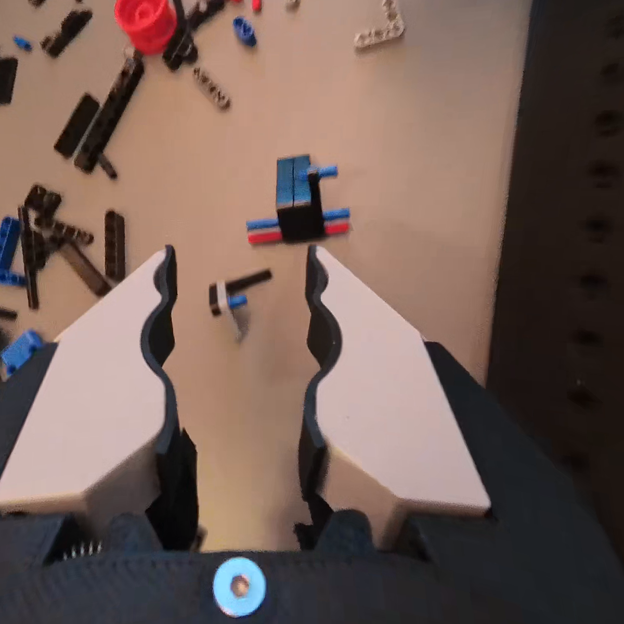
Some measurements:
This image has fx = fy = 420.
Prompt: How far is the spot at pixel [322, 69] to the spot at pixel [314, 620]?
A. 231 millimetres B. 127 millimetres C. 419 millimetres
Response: A. 231 millimetres

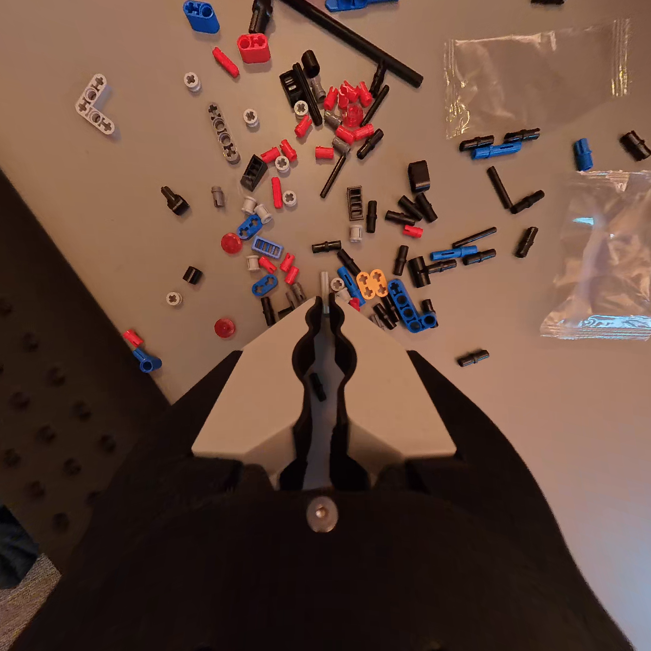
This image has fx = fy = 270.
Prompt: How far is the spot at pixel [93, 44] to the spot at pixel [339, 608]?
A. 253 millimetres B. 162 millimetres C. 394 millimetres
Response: A. 253 millimetres

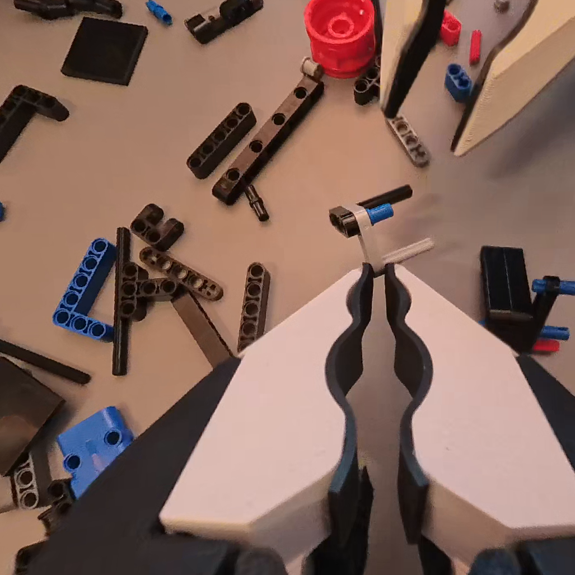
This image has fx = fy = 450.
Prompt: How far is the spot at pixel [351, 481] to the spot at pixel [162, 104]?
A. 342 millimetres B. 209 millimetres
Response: B. 209 millimetres

